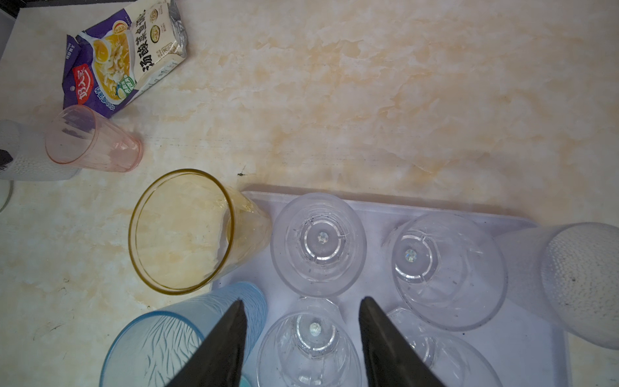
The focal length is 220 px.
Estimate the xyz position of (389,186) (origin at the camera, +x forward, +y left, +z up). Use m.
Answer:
(0.284, -0.100, 0.009)

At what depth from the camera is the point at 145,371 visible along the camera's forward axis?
0.171 meters

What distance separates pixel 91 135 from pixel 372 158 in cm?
40.2

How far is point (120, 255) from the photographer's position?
31.1 cm

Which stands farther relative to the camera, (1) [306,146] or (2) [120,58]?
(2) [120,58]

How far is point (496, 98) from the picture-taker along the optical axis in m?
0.285

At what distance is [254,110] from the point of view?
322 mm

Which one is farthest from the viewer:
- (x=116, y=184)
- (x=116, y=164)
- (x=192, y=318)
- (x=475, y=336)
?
(x=116, y=184)

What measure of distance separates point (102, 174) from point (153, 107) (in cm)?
12.7

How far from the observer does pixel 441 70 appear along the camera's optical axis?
29.9 cm

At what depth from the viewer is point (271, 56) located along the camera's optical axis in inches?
13.08

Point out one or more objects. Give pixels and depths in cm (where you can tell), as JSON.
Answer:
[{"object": "short clear ribbed tumbler", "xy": [309, 341]}, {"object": "flat pale-lavender rectangular plastic tray", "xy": [528, 331], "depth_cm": 24.3}, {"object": "tall blue transparent tumbler", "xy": [159, 345]}, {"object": "tall amber transparent tumbler", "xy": [180, 232]}]

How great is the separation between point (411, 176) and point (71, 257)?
19.55 inches

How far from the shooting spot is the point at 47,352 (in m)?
0.302

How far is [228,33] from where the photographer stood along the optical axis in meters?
0.348

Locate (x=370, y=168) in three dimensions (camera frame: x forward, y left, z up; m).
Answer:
(0.290, -0.079, 0.031)

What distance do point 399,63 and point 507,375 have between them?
35.9 centimetres

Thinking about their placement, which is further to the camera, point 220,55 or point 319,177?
point 220,55
